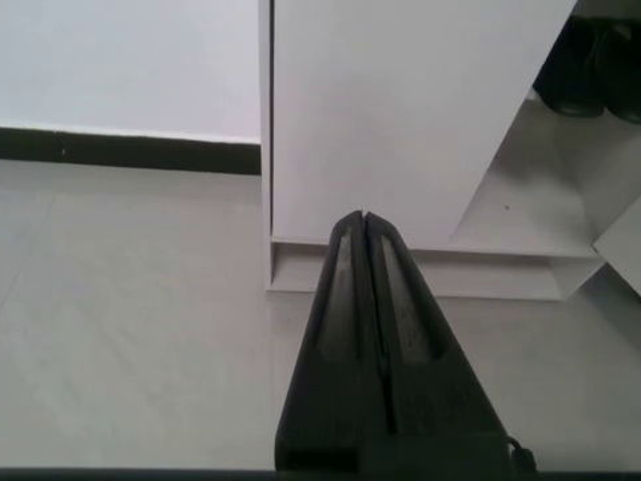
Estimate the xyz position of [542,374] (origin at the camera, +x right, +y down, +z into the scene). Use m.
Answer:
(0.297, 0.180, 0.574)

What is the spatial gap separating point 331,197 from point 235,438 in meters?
0.289

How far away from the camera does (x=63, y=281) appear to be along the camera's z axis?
0.582 meters

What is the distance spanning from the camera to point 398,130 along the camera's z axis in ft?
1.286

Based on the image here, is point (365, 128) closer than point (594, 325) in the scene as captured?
Yes

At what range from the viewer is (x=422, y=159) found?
1.376ft

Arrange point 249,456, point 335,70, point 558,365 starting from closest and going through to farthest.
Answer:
point 335,70 < point 249,456 < point 558,365

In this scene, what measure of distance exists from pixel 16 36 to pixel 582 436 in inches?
34.37

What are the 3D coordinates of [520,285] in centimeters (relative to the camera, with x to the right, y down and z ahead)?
(29.4, 6.6, 63.6)

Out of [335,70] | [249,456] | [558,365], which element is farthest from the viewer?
[558,365]

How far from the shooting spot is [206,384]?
1.704 ft

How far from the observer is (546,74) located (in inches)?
16.62

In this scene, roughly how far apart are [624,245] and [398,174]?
29.8cm

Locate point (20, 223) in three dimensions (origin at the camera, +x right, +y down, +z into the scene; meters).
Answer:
(-0.430, -0.024, 0.628)

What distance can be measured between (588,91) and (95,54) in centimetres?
58.5

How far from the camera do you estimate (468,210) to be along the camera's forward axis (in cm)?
56.4

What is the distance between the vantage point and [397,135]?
1.303 ft

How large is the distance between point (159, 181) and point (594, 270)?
646mm

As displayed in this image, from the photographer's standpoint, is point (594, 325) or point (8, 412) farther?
point (594, 325)

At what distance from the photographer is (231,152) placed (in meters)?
0.691

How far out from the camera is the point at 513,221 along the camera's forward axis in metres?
0.562

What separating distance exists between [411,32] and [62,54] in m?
0.486

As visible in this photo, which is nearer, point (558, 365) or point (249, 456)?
point (249, 456)
